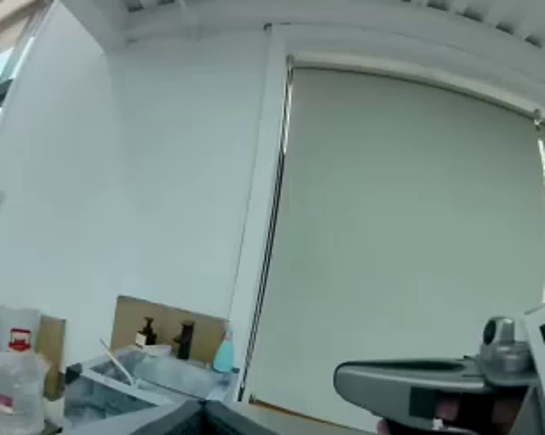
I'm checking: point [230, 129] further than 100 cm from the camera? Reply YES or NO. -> YES
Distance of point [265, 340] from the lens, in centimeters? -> 123.0 cm
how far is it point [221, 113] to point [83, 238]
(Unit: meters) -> 1.029 m
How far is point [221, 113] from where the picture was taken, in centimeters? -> 140.8 cm
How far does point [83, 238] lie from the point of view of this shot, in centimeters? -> 123.6 cm
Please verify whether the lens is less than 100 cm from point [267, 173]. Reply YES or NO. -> NO
